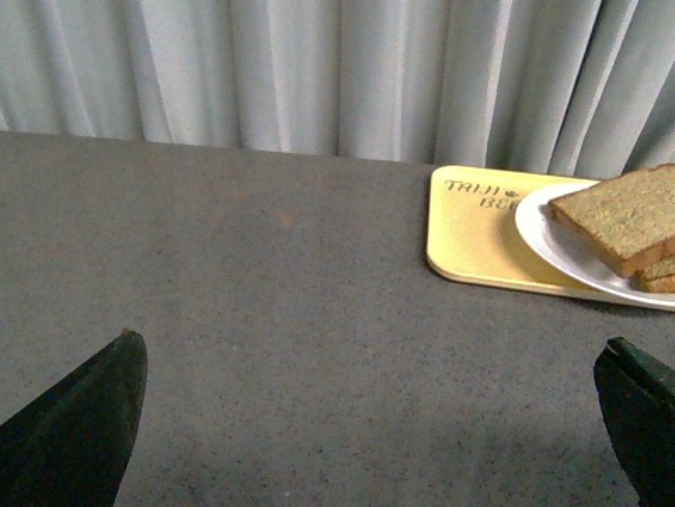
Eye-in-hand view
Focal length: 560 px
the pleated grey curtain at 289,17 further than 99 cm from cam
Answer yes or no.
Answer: no
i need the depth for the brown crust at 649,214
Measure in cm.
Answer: The brown crust at 649,214 sits about 51.2 cm away.
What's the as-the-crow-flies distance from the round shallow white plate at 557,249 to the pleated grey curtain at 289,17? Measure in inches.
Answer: It's about 15.4 in.
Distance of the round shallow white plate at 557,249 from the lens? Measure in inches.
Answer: The round shallow white plate at 557,249 sits about 21.2 in away.
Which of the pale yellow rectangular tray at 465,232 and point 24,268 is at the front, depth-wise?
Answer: That's point 24,268.
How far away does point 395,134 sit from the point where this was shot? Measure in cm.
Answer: I'd say 73.0 cm.
